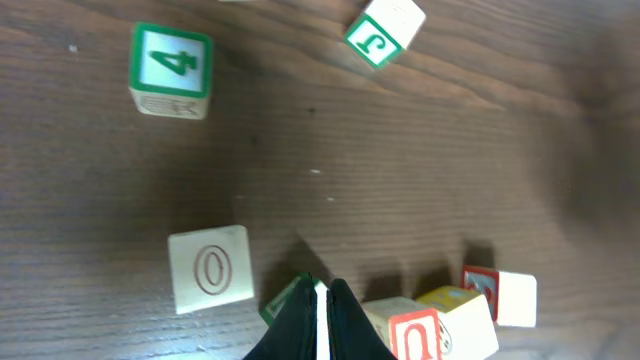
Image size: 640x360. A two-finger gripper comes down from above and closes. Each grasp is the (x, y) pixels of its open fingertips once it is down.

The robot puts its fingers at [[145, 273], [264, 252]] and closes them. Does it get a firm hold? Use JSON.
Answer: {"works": true}

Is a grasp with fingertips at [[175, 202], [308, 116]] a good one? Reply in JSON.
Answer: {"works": false, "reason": "misses"}

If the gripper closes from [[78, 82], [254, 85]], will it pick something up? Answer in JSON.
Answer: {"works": true}

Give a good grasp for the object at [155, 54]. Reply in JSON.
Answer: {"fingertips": [[112, 75], [229, 92]]}

